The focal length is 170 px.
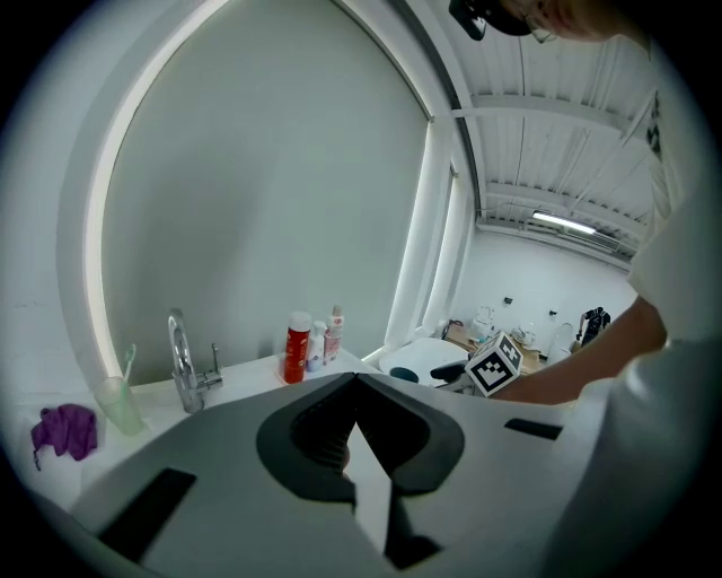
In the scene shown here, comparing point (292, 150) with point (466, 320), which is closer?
point (292, 150)

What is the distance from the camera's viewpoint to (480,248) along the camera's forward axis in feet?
10.636

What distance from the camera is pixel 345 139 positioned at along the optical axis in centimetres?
59.3

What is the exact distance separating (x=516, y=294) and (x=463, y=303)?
3.921ft

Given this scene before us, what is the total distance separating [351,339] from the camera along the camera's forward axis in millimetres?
1023

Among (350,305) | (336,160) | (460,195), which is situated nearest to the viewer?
(336,160)

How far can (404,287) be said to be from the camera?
51.49 inches

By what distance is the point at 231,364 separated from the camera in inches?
18.96

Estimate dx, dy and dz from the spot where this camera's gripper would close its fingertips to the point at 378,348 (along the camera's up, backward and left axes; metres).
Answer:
(-0.436, -1.256, -0.147)

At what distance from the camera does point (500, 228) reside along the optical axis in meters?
2.828

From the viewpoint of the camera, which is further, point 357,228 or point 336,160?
point 357,228

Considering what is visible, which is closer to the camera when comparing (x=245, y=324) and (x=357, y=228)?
(x=245, y=324)

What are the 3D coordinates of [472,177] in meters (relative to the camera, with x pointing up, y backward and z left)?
(1.706, -2.042, -1.711)

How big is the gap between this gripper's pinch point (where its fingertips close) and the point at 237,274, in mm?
515

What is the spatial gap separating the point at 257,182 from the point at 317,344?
52.7 centimetres

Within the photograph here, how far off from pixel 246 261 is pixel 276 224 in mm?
155

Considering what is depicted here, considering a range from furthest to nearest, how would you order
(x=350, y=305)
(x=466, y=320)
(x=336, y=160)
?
(x=466, y=320)
(x=350, y=305)
(x=336, y=160)

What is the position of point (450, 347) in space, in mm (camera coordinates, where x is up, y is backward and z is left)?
(-566, -1506, -890)

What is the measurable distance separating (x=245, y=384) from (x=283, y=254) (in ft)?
1.372

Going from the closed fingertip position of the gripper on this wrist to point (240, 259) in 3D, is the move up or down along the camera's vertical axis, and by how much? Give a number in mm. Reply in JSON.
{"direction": "up", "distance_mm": 144}

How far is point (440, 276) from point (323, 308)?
1.753m

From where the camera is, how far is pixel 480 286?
10.799ft

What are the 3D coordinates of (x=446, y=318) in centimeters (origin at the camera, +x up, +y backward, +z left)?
(-49.5, -265.2, -144.7)

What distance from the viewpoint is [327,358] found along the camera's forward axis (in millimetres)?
558

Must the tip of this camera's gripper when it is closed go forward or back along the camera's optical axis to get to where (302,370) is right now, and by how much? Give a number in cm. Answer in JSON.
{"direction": "forward", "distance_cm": 34.1}

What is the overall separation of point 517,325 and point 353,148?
4.336 metres

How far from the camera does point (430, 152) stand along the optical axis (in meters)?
1.116
